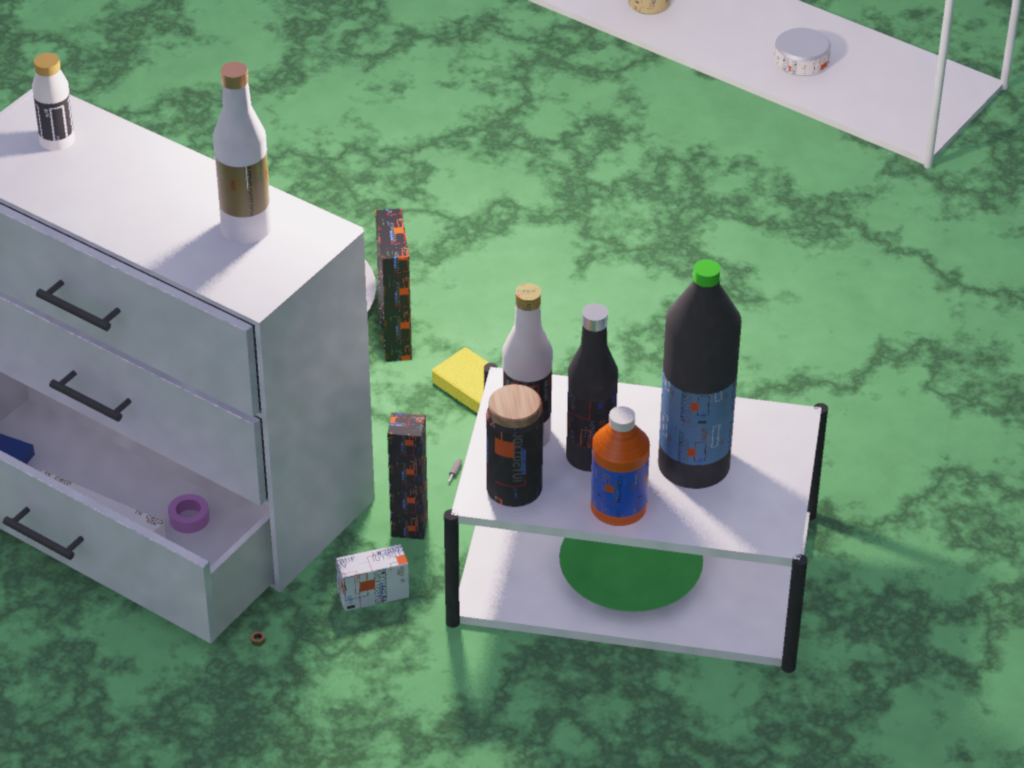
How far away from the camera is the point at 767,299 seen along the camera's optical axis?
390.7 centimetres

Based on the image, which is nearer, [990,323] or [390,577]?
[390,577]

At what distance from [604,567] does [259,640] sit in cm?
43.9

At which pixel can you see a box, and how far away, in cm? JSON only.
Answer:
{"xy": [393, 284], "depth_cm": 371.5}

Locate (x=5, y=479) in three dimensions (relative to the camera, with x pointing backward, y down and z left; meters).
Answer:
(-3.483, 0.119, 0.629)

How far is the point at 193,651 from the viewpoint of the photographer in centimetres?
342.5

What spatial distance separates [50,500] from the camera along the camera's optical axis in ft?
11.312

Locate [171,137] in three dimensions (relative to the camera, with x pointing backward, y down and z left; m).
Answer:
(-4.168, -0.366, 0.506)

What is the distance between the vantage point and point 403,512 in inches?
139.13

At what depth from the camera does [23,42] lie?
4.341m

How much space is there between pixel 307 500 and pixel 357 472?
4.19 inches

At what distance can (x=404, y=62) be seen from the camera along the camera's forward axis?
430.7 cm

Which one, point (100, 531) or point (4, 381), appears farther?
point (4, 381)

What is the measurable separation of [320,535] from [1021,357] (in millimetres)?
1005

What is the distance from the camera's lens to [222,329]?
3220mm

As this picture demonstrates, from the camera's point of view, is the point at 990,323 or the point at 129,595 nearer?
the point at 129,595

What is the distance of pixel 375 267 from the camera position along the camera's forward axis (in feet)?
12.970

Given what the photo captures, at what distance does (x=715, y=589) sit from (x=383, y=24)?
50.93 inches
